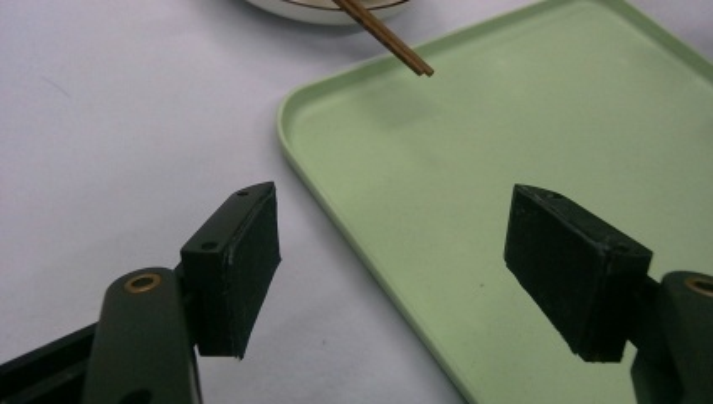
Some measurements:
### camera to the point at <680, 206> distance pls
23.7 centimetres

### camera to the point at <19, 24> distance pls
20.5 centimetres

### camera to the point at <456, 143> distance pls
22.0 centimetres

